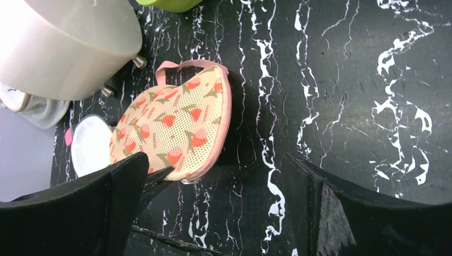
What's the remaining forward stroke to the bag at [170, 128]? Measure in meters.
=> 0.114 m
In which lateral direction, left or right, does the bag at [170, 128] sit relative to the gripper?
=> left
